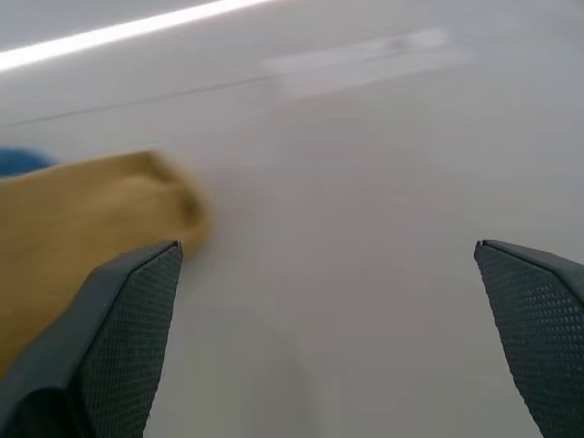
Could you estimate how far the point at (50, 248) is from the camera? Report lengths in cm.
17.9cm
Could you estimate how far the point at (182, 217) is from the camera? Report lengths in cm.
21.0cm
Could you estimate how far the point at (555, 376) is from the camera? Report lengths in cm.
7.3cm
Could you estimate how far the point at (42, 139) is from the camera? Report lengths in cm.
25.9cm
